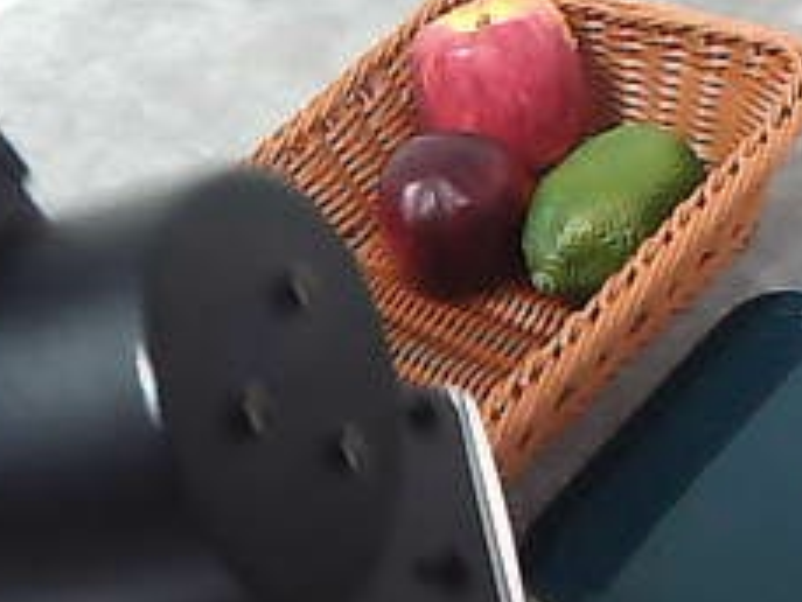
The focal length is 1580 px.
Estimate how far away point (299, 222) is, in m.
0.223
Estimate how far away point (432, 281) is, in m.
0.606
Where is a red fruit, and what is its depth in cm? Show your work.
Pixel: (457, 190)
Edges: (434, 291), (466, 133)
Size in the image = √((466 − 434)² + (291 − 133)²) = 161 px
Real size ≈ 6.1 cm
Depth = focal length × real size ÷ size in the image = 1580 × 6.1 ÷ 161 = 59.9 cm
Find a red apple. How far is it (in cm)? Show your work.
Pixel: (495, 61)
Edges: (417, 102), (582, 69)
Size in the image = √((582 − 417)² + (102 − 69)²) = 168 px
Real size ≈ 6.7 cm
Depth = focal length × real size ÷ size in the image = 1580 × 6.7 ÷ 168 = 63.0 cm
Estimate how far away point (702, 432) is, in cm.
55.5
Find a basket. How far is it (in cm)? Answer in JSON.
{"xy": [737, 85], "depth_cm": 61.3}
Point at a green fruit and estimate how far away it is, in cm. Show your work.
Pixel: (628, 180)
Edges: (531, 272), (672, 131)
Size in the image = √((672 − 531)² + (272 − 131)²) = 199 px
Real size ≈ 7.4 cm
Depth = focal length × real size ÷ size in the image = 1580 × 7.4 ÷ 199 = 58.8 cm
